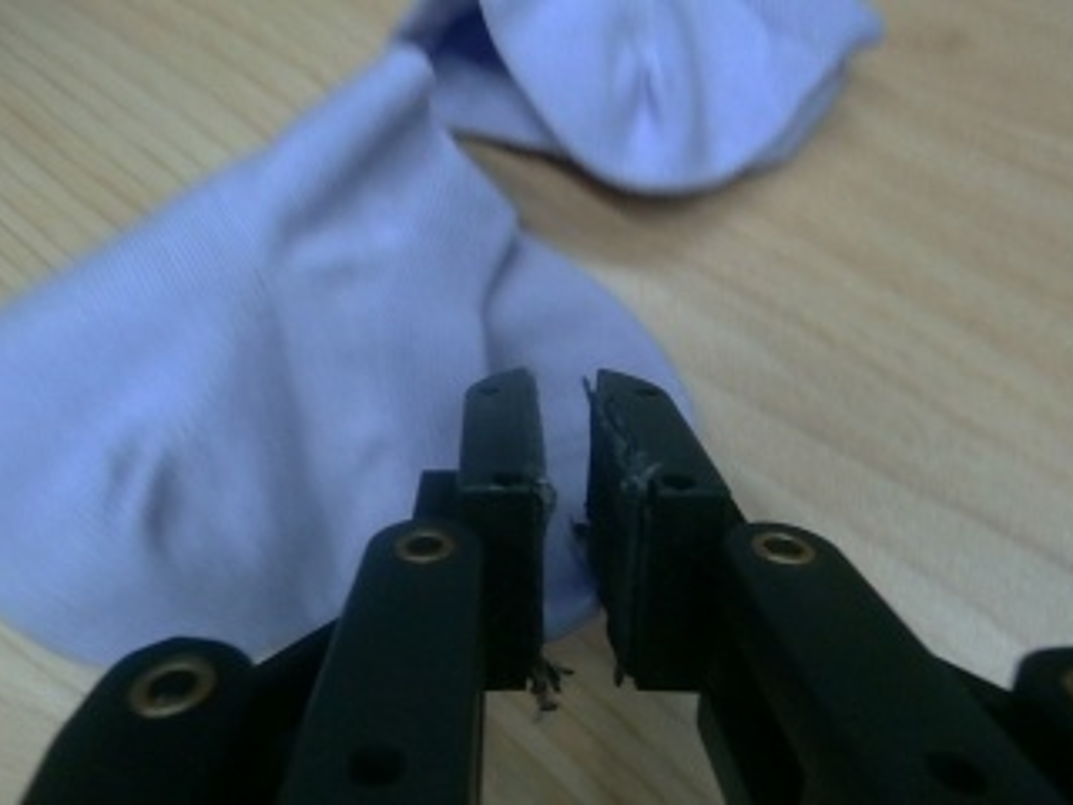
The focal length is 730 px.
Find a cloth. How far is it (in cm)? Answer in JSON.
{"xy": [196, 407], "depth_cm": 10.6}
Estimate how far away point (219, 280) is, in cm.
11.0
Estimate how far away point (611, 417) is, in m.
0.090
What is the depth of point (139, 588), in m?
0.097
